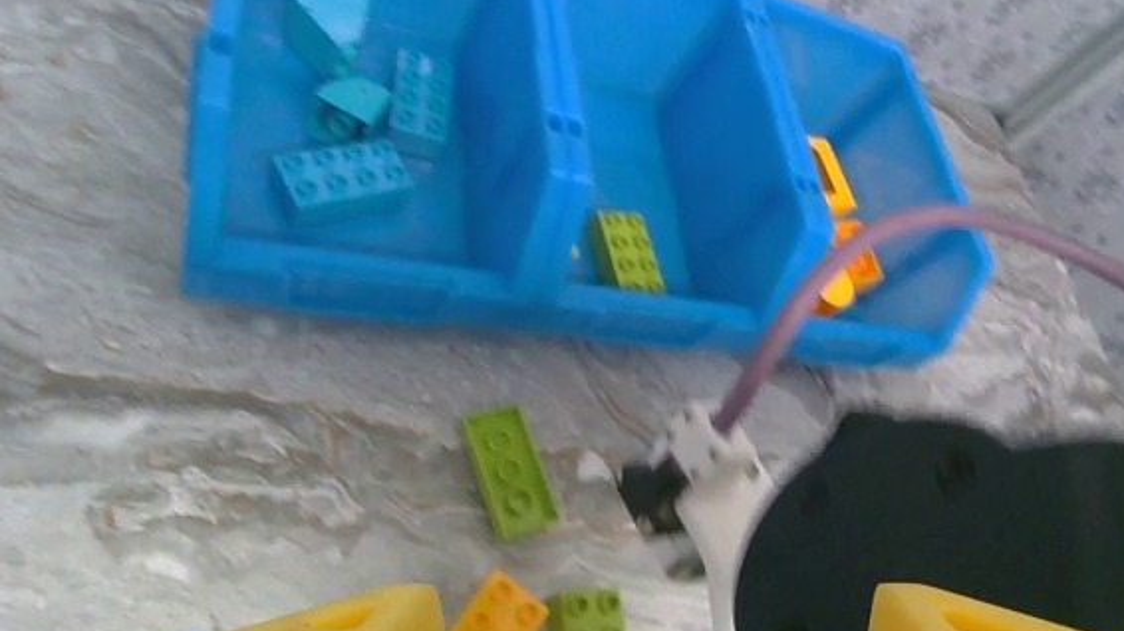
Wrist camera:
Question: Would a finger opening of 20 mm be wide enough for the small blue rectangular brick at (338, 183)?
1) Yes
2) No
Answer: 2

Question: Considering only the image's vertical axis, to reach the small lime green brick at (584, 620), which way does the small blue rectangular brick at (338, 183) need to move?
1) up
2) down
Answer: 2

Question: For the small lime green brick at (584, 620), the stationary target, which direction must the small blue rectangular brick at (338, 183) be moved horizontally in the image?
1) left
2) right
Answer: 2

